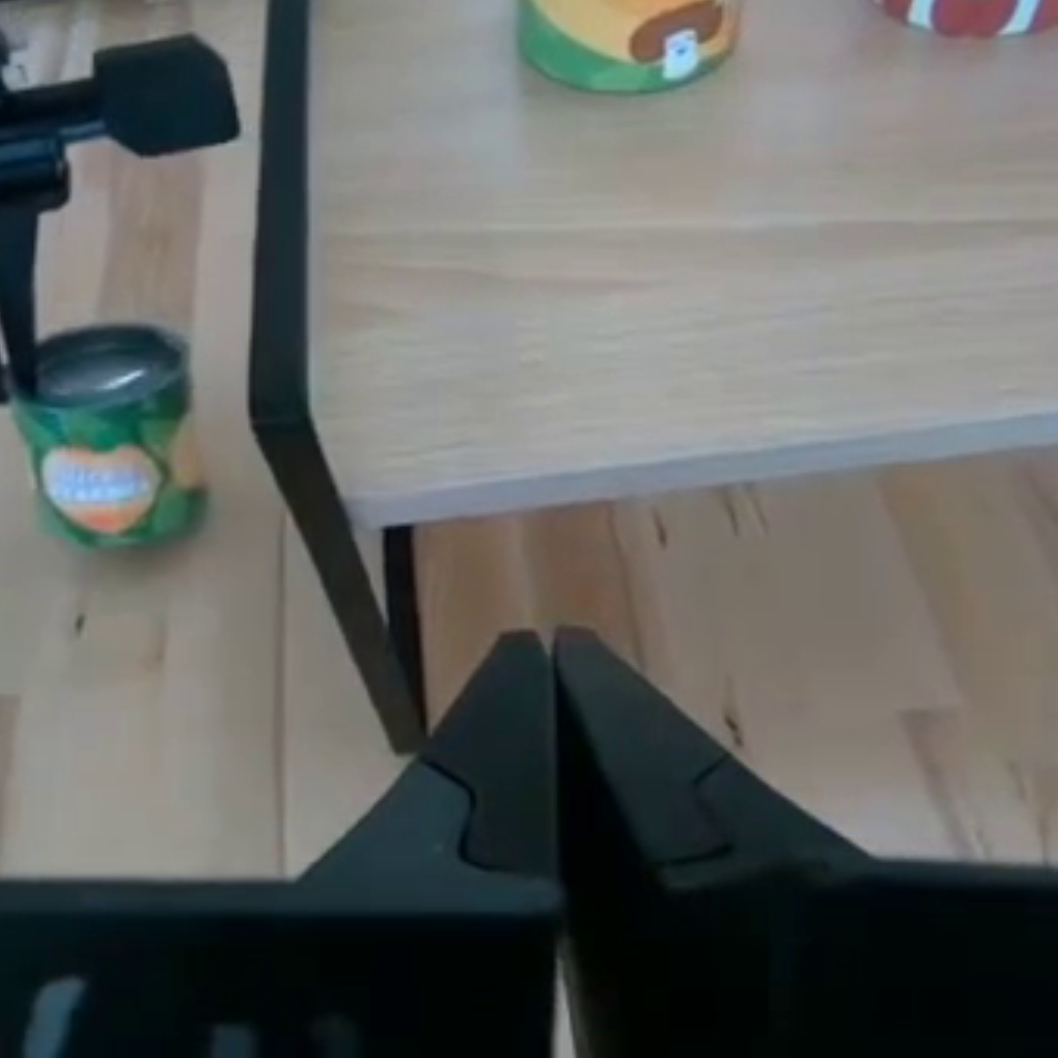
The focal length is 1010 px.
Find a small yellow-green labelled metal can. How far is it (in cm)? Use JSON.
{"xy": [104, 412], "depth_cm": 33.8}
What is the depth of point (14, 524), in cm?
40.3
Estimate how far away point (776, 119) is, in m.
0.266
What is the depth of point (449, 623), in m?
0.357
